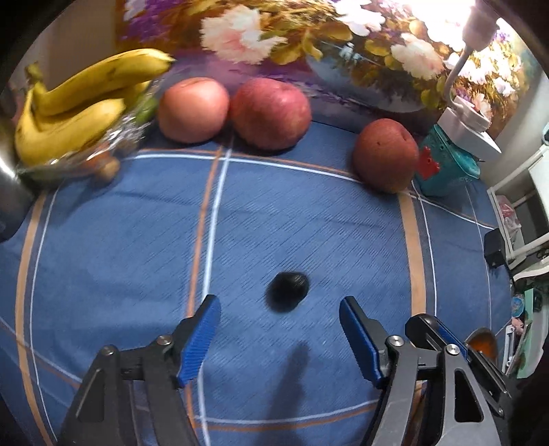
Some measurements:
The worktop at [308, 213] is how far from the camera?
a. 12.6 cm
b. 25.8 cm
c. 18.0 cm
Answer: c. 18.0 cm
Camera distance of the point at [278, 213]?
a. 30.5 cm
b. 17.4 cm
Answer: b. 17.4 cm
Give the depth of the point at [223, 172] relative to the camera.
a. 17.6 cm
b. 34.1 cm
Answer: a. 17.6 cm
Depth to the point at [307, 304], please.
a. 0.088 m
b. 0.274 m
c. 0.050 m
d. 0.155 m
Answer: d. 0.155 m
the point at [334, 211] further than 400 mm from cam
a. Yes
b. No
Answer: b. No
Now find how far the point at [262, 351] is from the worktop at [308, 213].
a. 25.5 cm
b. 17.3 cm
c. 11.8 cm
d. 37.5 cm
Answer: c. 11.8 cm
